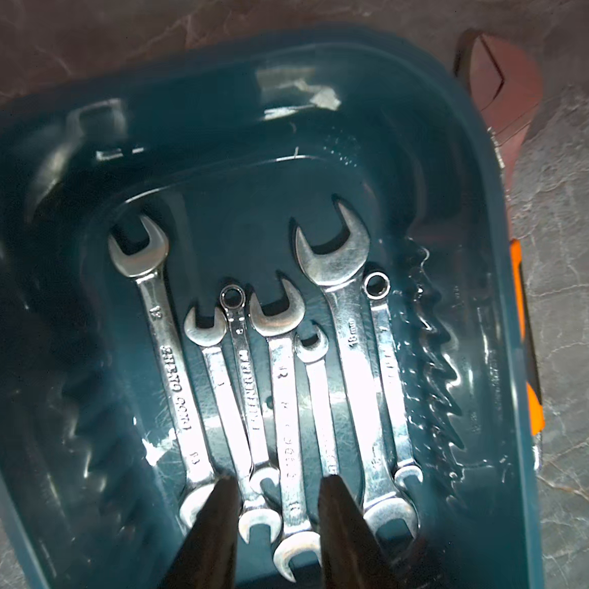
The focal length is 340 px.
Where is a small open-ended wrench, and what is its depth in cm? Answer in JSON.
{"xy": [375, 282], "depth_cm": 16.7}
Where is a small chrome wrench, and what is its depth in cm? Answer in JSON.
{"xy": [257, 513], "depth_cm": 17.9}
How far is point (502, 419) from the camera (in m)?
0.122
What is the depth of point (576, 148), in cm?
16.8
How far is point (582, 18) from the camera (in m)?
0.159
